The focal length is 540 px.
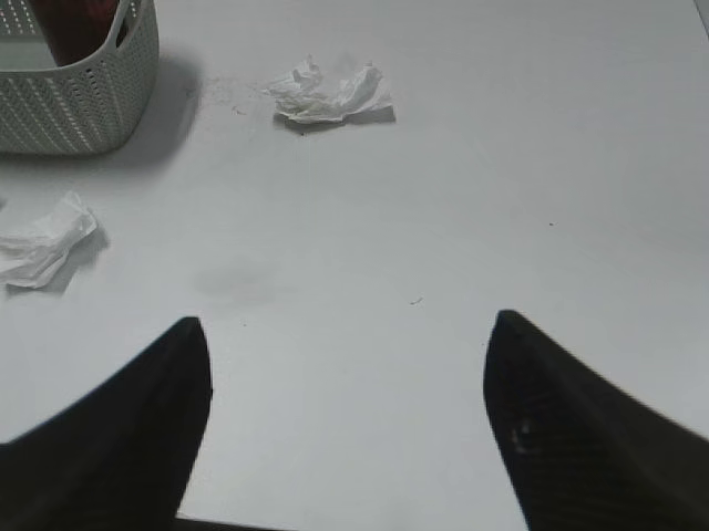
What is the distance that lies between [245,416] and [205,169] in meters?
0.191

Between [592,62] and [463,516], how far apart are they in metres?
0.398

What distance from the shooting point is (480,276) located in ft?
1.208

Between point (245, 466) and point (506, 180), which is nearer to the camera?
point (245, 466)

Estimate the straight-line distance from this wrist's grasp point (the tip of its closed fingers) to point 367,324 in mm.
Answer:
227

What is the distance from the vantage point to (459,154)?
0.427 meters

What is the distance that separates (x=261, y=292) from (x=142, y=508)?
274 millimetres

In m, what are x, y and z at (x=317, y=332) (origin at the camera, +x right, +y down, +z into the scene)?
(-0.025, 0.055, 0.343)

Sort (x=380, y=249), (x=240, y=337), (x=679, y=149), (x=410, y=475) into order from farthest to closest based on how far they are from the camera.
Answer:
(x=679, y=149) > (x=380, y=249) > (x=240, y=337) > (x=410, y=475)

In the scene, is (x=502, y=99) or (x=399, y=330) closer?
(x=399, y=330)

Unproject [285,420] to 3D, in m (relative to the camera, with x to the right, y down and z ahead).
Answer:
(-0.041, 0.101, 0.313)

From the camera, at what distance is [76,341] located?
0.335 metres

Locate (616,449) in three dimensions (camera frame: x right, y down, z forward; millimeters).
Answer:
(34, 27, 71)

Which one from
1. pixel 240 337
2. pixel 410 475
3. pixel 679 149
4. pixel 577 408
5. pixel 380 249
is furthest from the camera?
pixel 679 149

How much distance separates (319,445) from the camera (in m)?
0.306

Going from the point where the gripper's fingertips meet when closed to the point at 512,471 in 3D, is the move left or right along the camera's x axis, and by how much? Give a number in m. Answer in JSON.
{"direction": "right", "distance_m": 0.032}

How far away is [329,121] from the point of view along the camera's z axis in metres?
0.441

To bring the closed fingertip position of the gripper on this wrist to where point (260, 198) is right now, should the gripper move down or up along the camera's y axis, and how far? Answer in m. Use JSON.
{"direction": "up", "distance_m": 0.060}

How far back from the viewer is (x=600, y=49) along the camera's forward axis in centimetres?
50.0

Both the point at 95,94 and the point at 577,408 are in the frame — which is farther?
the point at 95,94

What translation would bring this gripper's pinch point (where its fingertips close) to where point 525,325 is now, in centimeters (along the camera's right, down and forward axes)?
(3.6, -0.9, -0.9)

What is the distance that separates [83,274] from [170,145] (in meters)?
0.121

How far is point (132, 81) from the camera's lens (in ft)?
1.263

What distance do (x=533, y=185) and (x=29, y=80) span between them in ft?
1.128

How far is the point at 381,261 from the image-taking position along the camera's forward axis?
37.2 cm

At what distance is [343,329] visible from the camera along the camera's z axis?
34.4 cm

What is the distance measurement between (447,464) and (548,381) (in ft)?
0.767
